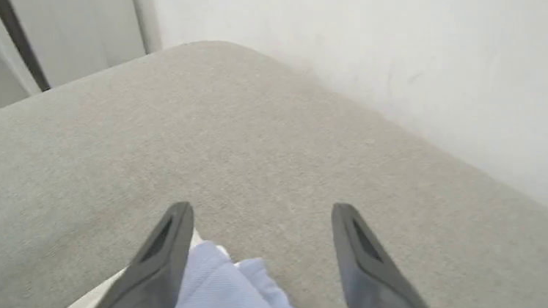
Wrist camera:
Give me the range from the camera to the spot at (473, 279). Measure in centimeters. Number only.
24.5
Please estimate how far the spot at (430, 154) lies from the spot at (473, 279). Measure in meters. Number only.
0.129
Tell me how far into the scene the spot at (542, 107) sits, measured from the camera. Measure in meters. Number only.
0.441
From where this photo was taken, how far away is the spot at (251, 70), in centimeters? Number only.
42.3
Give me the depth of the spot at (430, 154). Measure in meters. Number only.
0.342
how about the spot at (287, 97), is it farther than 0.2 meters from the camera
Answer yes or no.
Yes
